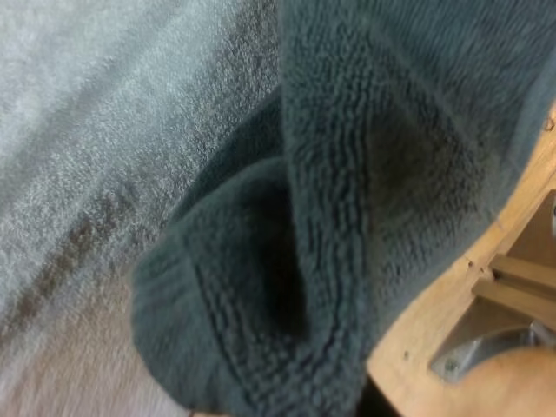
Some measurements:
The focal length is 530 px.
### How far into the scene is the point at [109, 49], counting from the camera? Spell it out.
two hundred sixty-seven millimetres

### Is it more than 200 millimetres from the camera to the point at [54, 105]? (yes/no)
yes

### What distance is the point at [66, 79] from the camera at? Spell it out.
two hundred sixty-five millimetres

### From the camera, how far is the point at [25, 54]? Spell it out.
two hundred fifty-nine millimetres

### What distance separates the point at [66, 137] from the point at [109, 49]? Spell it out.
forty-nine millimetres

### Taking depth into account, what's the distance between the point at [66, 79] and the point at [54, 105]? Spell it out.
fourteen millimetres

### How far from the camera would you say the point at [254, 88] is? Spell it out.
two hundred eighty-four millimetres

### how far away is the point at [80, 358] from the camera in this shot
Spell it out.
two hundred eighty-six millimetres

